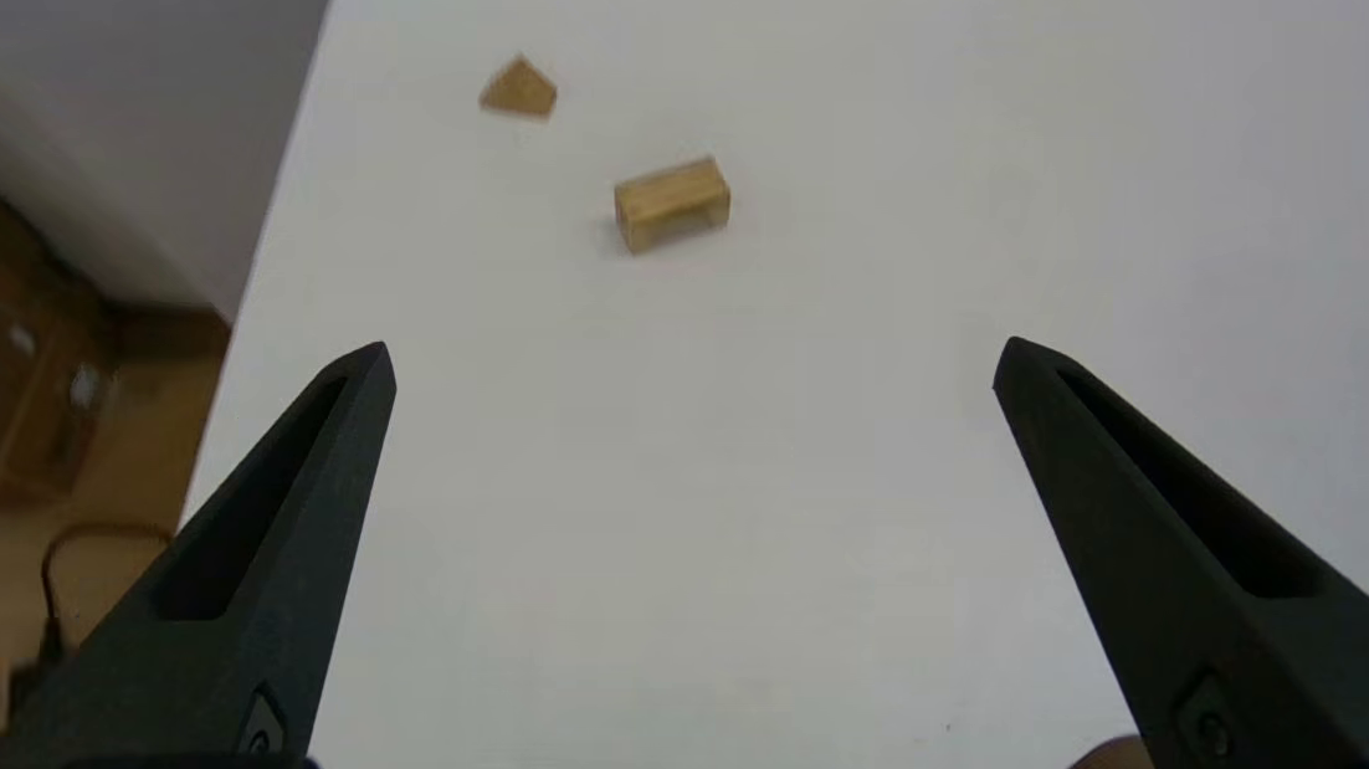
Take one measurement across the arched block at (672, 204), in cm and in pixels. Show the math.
True size ≈ 6.5 cm
Endpoints: (616, 222), (729, 187)
Apparent size = √((729 − 616)² + (222 − 187)²) = 118 px
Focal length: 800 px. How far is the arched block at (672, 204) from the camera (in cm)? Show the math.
Distance from the camera = focal length × true size / apparent size = 800 × 6.5 / 118 = 44.1 cm
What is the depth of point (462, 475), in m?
0.403
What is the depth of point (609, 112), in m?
0.510
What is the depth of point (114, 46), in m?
0.731
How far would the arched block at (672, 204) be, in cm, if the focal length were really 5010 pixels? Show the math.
Distance from the camera = focal length × true size / apparent size = 5010 × 6.5 / 118 = 276.0 cm
